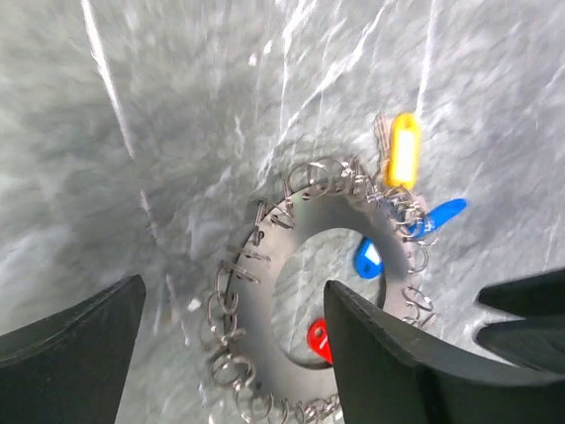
<question>Along the approach direction, how far is the red key seen at 318,332 past the fingertips? Report lengths in inches. Number only.</question>
<answer>1.0</answer>
<question>How far the fingers are from the metal disc seen at 293,381? Report lengths in inches. Number only.</question>
<answer>4.5</answer>
<question>Estimate how far the red key seen at 318,332 sits to the left or right of the gripper tips. Report lengths in inches. Number only. Use signs: + is right.</question>
<answer>1.9</answer>
